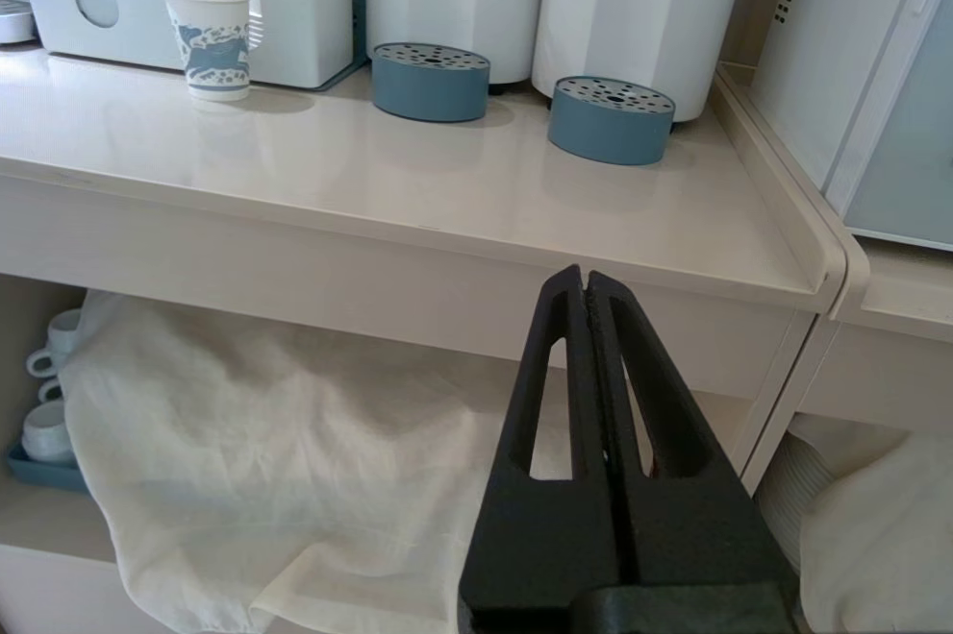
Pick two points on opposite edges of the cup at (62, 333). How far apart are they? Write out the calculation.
True size ≈ 10.3 cm
Edge pixels: (35, 376), (78, 309)
Size in the image = √((78 - 35)² + (376 - 309)²) = 80 px
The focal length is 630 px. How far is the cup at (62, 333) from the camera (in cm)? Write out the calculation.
Distance from the camera = focal length × true size / size in the image = 630 × 10.3 / 80 = 81.1 cm
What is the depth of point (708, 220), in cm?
49.9
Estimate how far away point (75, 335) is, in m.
0.76
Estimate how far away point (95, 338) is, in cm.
74.2
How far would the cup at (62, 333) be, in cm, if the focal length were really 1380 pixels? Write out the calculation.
Distance from the camera = focal length × true size / size in the image = 1380 × 10.3 / 80 = 177.7 cm
